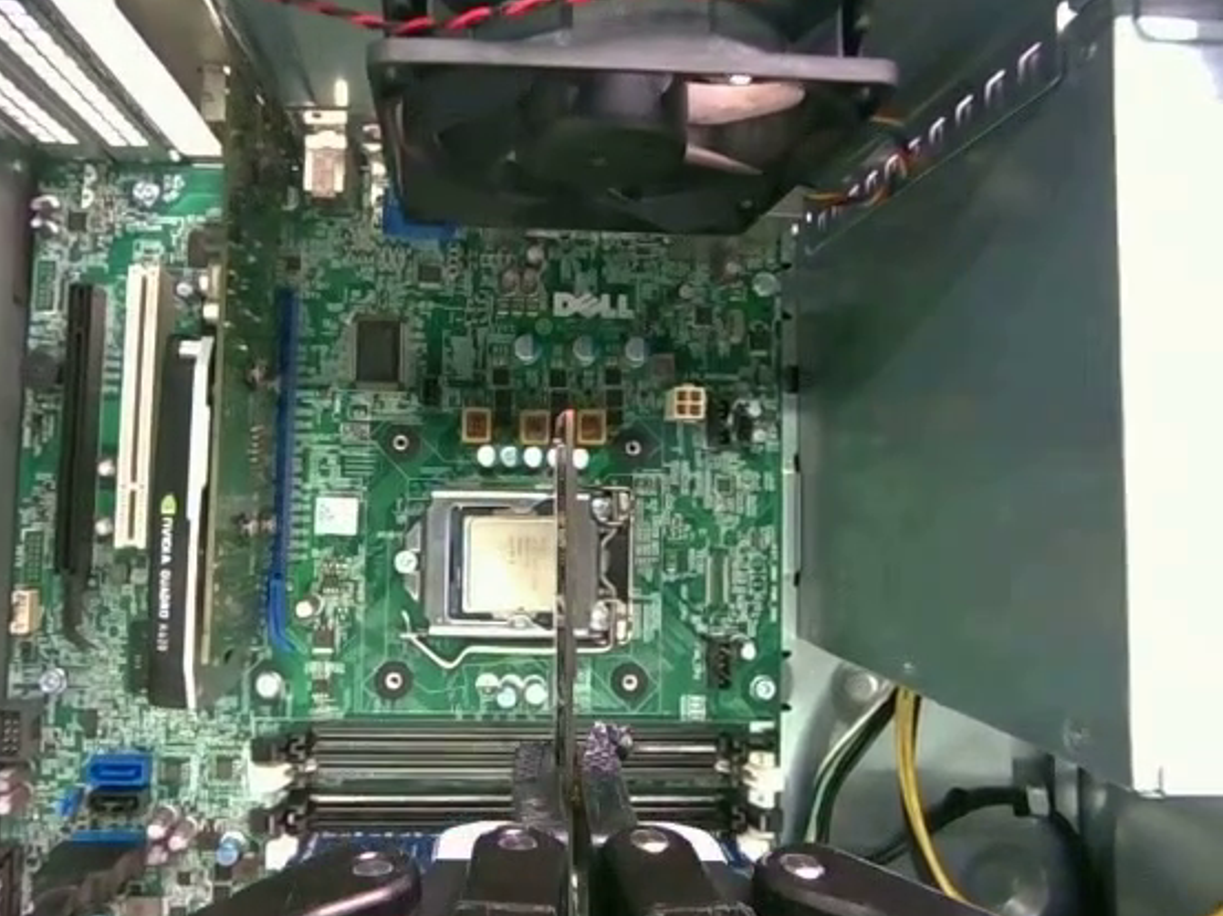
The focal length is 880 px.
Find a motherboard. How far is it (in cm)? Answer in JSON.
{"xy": [301, 401], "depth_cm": 28.2}
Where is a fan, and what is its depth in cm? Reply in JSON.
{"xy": [671, 113], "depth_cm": 17.9}
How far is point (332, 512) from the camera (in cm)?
27.9
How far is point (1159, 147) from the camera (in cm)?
15.1
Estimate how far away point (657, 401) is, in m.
0.288
